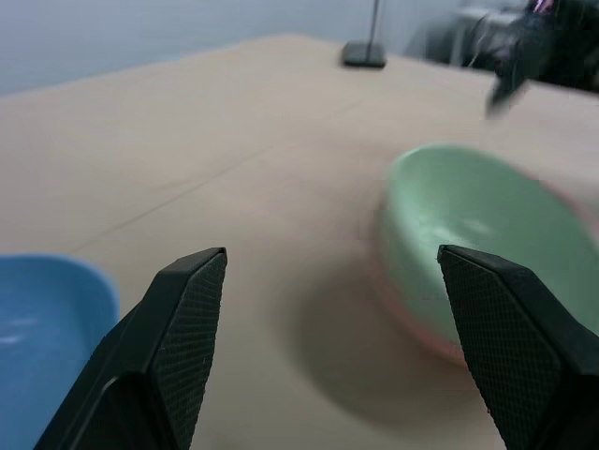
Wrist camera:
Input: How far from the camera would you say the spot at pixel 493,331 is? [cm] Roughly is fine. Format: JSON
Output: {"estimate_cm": 7}
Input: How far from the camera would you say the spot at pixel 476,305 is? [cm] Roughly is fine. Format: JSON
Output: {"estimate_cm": 8}
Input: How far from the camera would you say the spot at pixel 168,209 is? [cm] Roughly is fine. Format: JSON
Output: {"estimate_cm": 33}
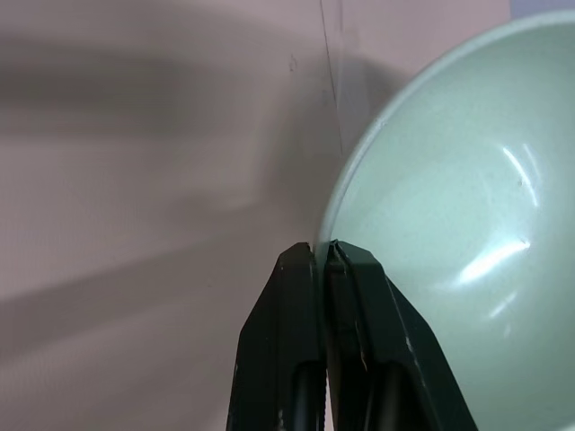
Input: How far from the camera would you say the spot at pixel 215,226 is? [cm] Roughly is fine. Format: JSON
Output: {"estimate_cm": 13}
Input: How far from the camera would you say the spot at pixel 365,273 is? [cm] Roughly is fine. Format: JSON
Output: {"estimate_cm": 7}
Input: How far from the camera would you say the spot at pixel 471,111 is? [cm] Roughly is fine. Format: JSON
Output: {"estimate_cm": 11}
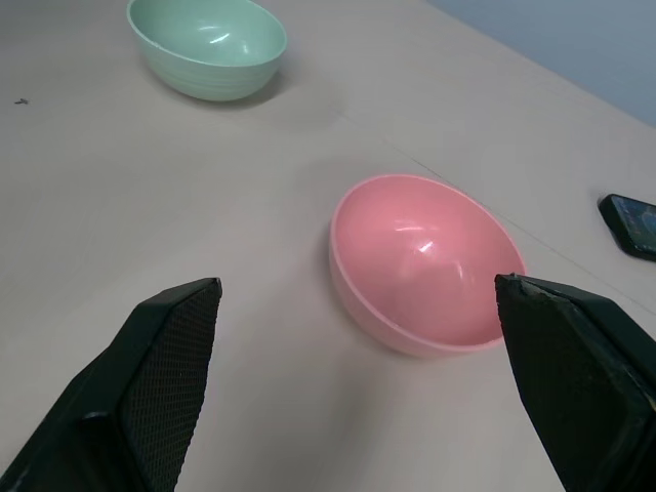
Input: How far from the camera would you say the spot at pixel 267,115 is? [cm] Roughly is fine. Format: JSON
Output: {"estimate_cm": 38}
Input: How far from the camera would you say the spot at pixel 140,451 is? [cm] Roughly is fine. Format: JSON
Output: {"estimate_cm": 6}
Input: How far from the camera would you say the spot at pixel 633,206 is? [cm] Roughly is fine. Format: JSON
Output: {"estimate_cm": 43}
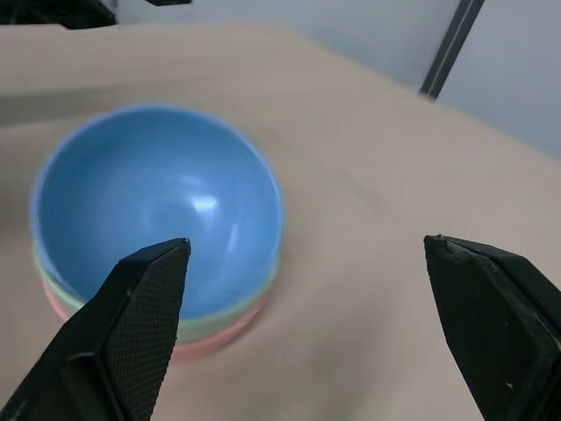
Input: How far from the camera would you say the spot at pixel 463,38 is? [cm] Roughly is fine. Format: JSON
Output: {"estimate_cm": 76}
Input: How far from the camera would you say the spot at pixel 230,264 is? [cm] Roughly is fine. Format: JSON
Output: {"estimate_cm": 21}
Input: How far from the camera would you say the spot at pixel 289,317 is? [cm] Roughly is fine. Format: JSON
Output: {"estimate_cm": 25}
